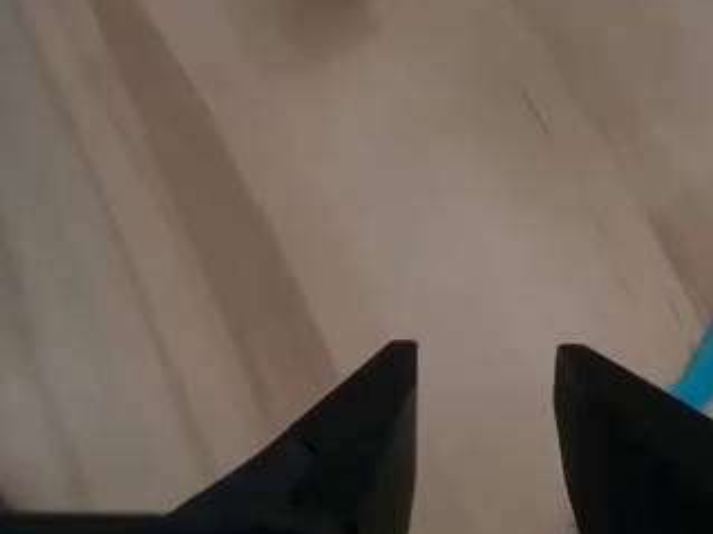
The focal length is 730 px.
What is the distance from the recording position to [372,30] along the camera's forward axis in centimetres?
25.7

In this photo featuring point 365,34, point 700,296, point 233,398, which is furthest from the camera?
point 365,34

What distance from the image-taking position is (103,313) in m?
0.252

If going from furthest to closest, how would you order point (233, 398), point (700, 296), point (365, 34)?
point (365, 34) → point (233, 398) → point (700, 296)

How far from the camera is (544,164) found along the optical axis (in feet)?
0.765

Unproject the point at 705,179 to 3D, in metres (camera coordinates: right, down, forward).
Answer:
(0.112, -0.028, 0.221)

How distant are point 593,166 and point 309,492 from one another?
0.632ft

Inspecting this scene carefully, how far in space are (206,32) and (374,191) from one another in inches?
3.52

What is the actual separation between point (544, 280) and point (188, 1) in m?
0.167

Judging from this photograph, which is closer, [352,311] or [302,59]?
[352,311]

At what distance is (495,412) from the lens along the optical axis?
219 mm

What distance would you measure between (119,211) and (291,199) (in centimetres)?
6.1

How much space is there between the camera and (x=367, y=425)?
0.076m

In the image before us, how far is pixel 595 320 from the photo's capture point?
0.219m

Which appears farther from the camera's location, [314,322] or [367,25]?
[367,25]

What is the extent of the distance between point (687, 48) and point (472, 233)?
97 millimetres

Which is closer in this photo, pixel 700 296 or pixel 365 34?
pixel 700 296

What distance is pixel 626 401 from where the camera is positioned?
81 mm

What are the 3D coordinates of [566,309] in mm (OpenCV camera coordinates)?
(66, 13, 221)

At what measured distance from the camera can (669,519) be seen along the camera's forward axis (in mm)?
66

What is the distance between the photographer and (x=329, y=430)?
2.98 inches

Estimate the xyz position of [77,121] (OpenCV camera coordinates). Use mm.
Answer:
(-100, -53, 271)

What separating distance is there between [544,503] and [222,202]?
0.470ft
